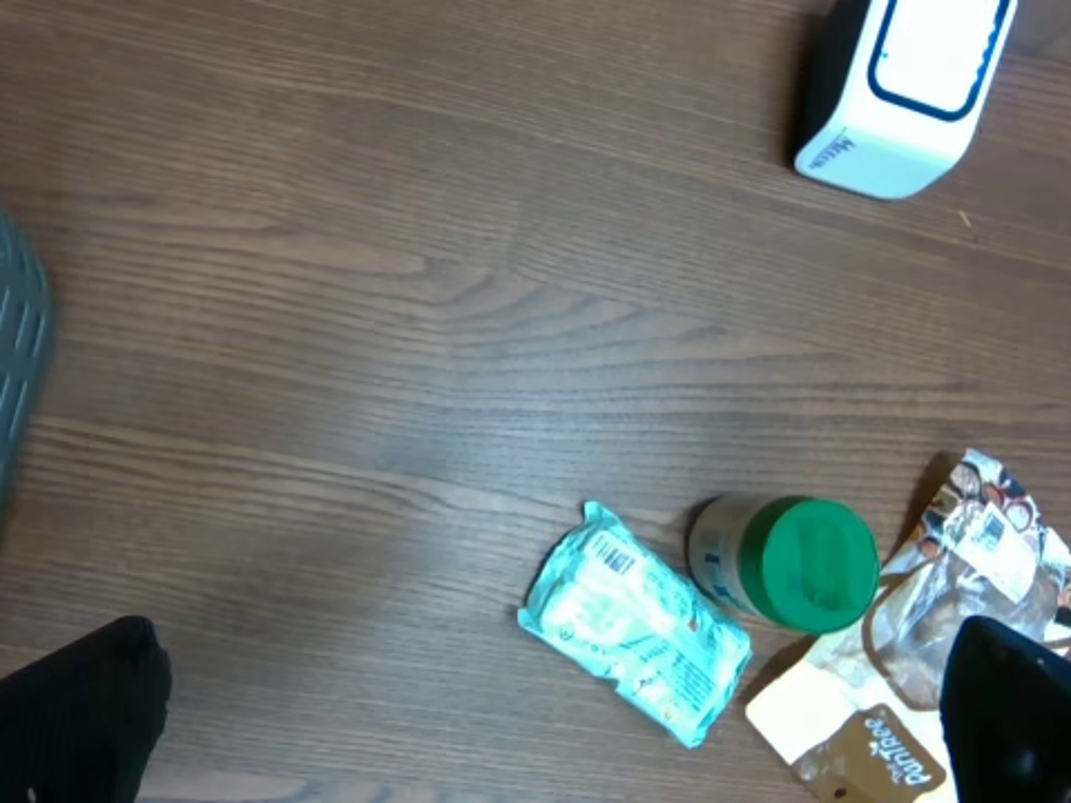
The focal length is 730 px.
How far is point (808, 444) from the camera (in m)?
0.45
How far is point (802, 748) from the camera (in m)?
0.42
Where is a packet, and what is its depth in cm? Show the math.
Position in the image: (619, 612)
Endpoints: (552, 558), (734, 691)
Apparent size = sqrt((734 - 552)**2 + (691 - 558)**2) = 225 px
Actual size ~ 12.1 cm
Depth = focal length * actual size / apparent size = 730 * 12.1 / 225 = 39.3 cm
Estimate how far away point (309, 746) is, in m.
0.37
